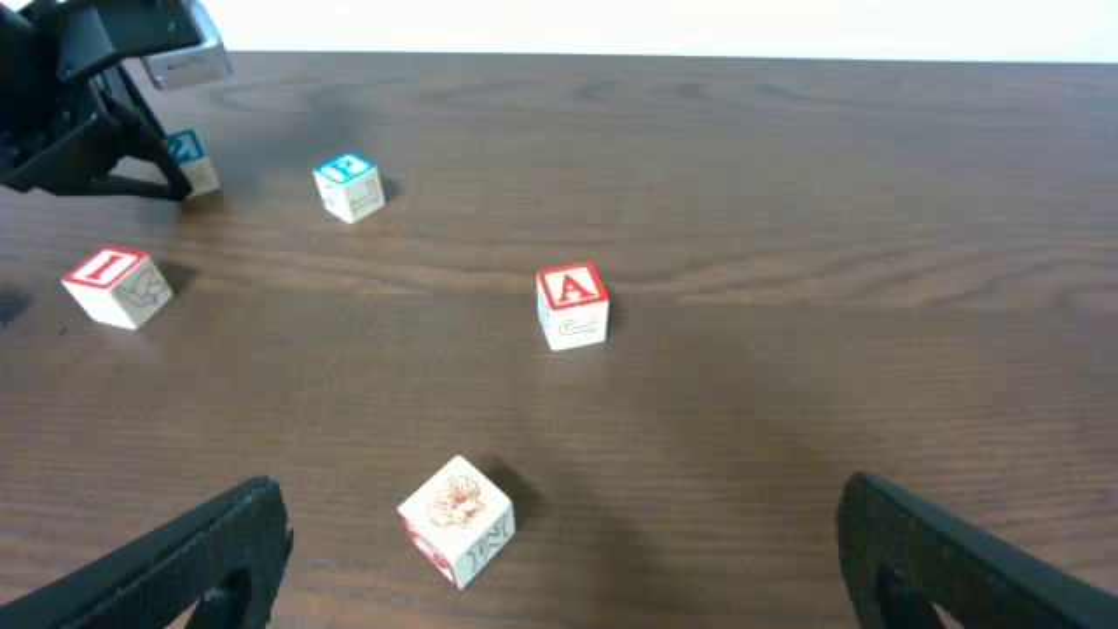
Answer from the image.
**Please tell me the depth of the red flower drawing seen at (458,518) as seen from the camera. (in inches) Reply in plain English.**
The estimated depth of the red flower drawing seen at (458,518) from the camera is 8.0 inches.

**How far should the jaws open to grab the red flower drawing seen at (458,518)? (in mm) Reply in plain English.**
The red flower drawing seen at (458,518) has a width of 19 millimetres.

